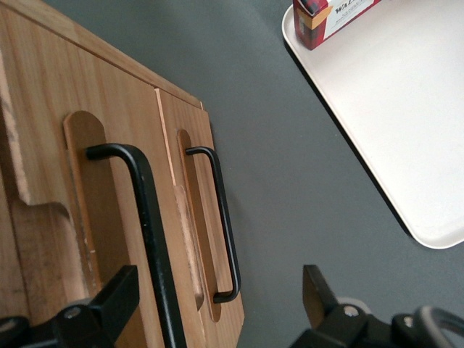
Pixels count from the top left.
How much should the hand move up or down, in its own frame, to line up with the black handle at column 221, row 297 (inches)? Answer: down: 4 inches
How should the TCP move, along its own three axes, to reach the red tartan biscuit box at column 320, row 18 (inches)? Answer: right: 4 inches, up: 8 inches, forward: 7 inches
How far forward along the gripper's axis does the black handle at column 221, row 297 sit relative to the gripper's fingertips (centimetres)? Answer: 13 centimetres
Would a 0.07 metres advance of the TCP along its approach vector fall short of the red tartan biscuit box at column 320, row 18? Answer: yes
